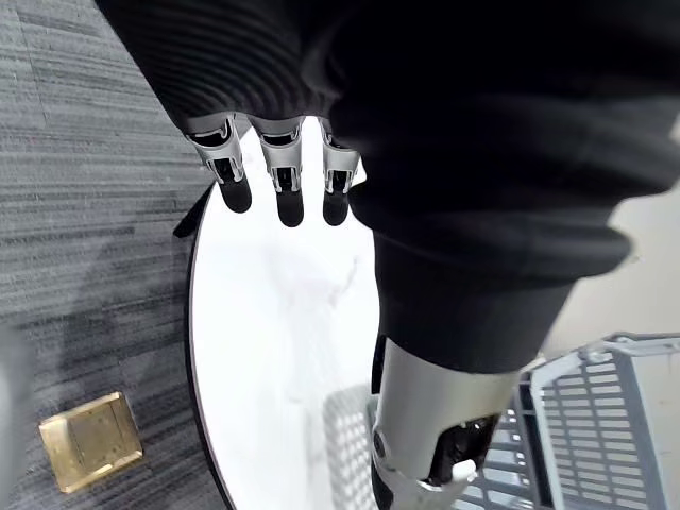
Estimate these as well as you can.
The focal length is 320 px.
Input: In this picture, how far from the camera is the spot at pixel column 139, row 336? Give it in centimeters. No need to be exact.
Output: The spot at pixel column 139, row 336 sits about 59 centimetres away.
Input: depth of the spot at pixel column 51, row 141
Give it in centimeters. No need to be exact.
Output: I'd estimate 57 centimetres.
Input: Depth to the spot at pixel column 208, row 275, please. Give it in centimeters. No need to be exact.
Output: I'd estimate 29 centimetres.
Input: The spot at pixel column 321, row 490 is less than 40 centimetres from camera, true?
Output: yes
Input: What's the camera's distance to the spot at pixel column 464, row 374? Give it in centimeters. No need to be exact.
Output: Approximately 7 centimetres.
